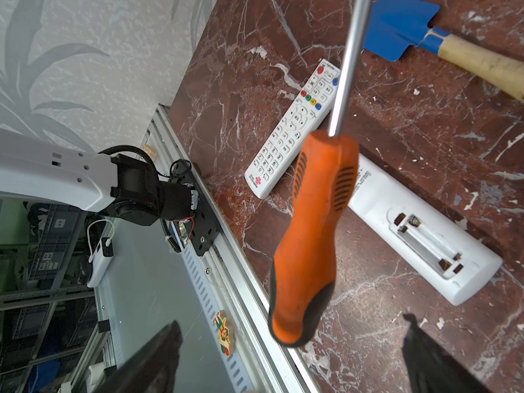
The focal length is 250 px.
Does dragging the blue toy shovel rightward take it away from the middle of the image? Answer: yes
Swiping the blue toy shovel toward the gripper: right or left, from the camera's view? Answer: left
